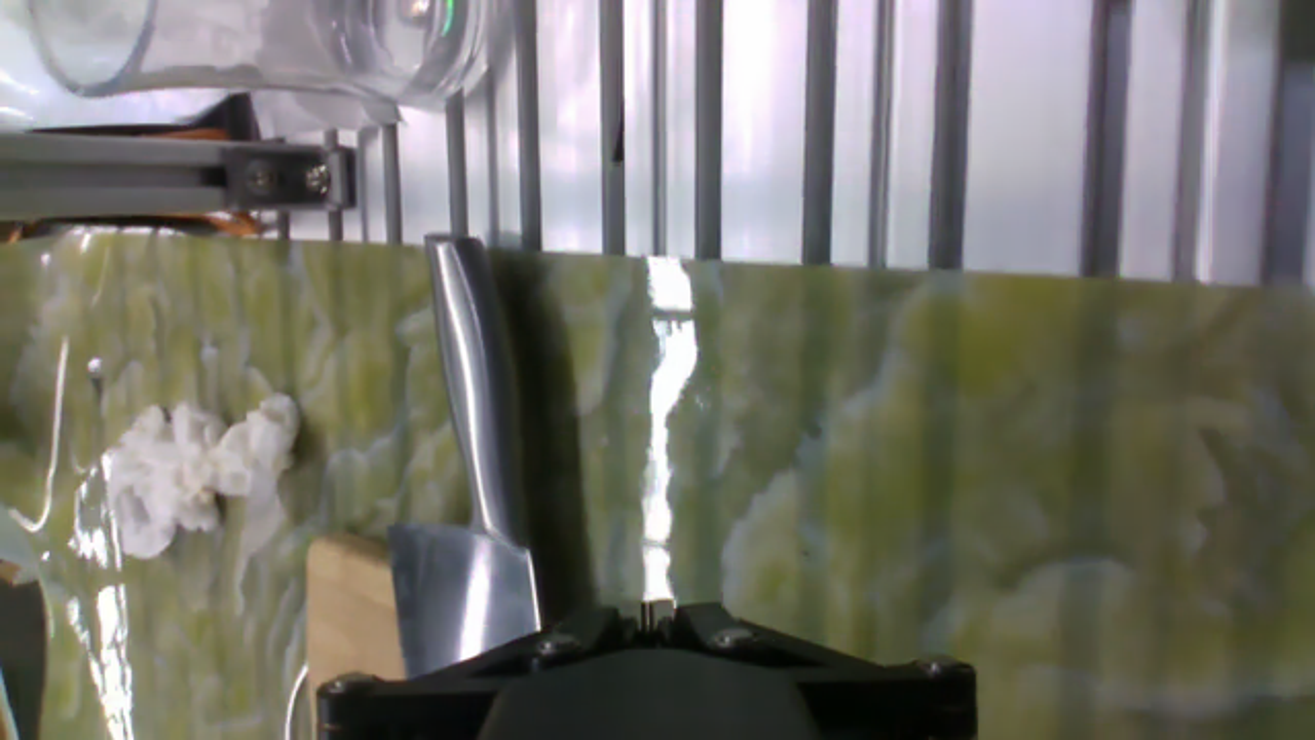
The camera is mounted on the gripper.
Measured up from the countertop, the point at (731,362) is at 0 mm.
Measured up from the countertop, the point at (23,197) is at 111 mm.
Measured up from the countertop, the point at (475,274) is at 19 mm.
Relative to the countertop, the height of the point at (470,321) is 22 mm.
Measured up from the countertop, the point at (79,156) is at 91 mm.
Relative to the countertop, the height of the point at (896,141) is 0 mm.
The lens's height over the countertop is 260 mm.
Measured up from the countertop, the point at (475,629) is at 19 mm.
